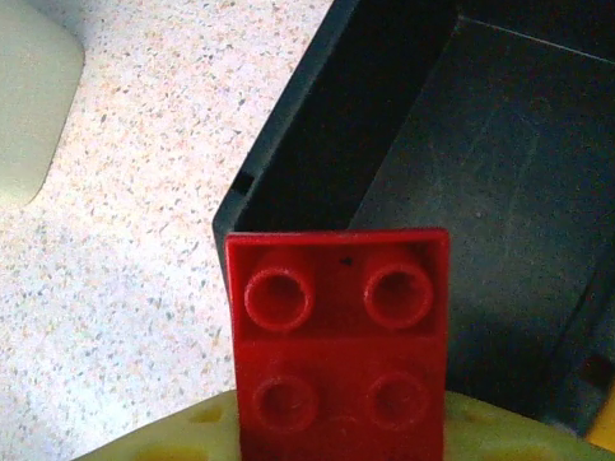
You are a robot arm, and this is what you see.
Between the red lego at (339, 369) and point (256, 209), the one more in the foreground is the red lego at (339, 369).
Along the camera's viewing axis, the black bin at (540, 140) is 197mm out.
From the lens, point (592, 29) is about 180mm away.
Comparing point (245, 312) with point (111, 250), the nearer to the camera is point (245, 312).
